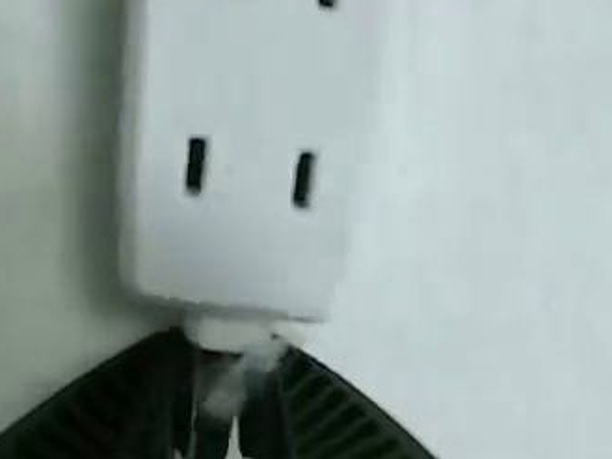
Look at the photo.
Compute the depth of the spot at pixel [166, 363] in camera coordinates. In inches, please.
About 4.4 in
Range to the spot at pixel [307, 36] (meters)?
About 0.093 m
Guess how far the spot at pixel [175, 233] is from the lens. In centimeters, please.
About 9.8 cm
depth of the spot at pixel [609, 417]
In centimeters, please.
About 12.6 cm
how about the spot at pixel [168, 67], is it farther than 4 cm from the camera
Yes
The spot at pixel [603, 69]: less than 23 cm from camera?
Yes
